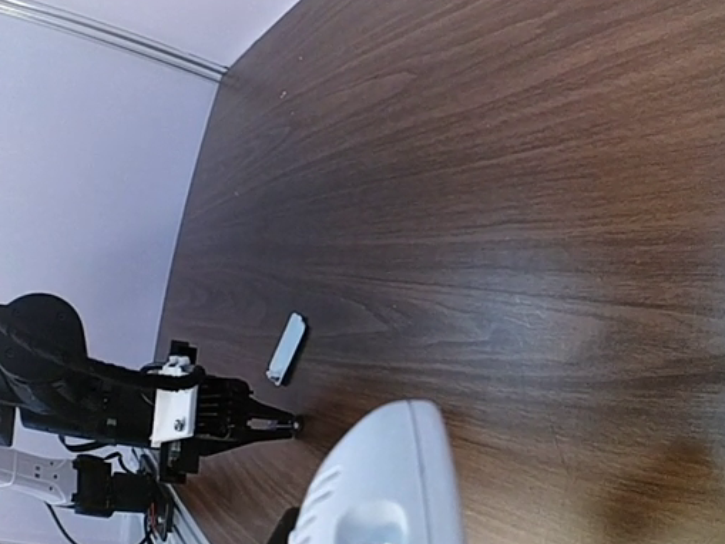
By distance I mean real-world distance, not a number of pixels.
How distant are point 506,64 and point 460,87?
39 mm

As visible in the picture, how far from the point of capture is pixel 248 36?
789 millimetres

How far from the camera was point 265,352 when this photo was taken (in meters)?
0.435

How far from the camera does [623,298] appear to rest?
184 millimetres

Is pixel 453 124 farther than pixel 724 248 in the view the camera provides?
Yes

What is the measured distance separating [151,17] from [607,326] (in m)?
0.897

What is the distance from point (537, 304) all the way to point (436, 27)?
0.232m

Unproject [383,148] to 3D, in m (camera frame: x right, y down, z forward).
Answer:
(0.016, -0.092, 0.352)

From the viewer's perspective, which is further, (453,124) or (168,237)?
(168,237)

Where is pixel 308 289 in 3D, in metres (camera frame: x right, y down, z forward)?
(-0.044, 0.015, 0.395)

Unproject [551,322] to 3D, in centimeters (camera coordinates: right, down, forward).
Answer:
(8.7, 2.3, 21.1)

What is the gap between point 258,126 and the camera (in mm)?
602

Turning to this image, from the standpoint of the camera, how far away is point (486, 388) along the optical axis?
0.233 metres

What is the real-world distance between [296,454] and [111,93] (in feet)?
2.583

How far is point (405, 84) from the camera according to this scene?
0.350 meters

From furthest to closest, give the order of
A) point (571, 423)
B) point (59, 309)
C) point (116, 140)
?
1. point (116, 140)
2. point (59, 309)
3. point (571, 423)

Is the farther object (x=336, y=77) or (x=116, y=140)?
(x=116, y=140)

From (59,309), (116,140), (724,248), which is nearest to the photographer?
(724,248)

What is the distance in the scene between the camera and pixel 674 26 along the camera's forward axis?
7.01 inches

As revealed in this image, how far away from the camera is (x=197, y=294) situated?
0.646 m

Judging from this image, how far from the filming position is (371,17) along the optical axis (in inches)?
16.63

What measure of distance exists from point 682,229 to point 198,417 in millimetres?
255

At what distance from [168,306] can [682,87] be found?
2.537ft
